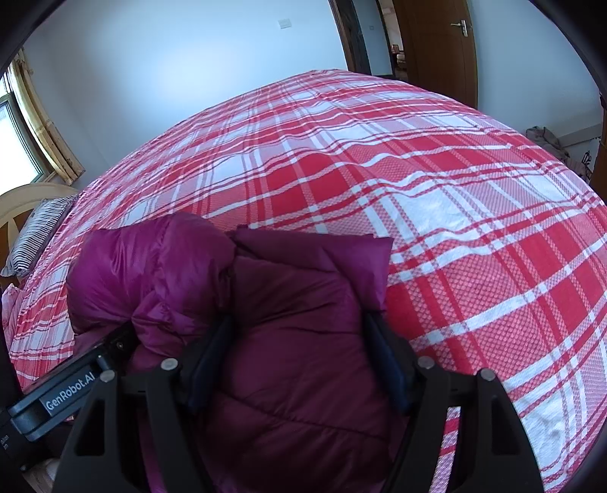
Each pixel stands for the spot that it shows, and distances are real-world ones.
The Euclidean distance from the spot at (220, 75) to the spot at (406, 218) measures 1777 millimeters.
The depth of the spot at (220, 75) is 1214 millimeters.
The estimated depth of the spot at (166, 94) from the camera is 1178 millimeters.
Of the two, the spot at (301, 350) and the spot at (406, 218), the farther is the spot at (406, 218).
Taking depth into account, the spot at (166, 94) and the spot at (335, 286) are 1873 millimeters apart.
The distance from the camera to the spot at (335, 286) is 103 millimeters.
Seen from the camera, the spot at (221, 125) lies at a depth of 457 millimeters.
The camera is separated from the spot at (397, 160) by 180 millimeters.
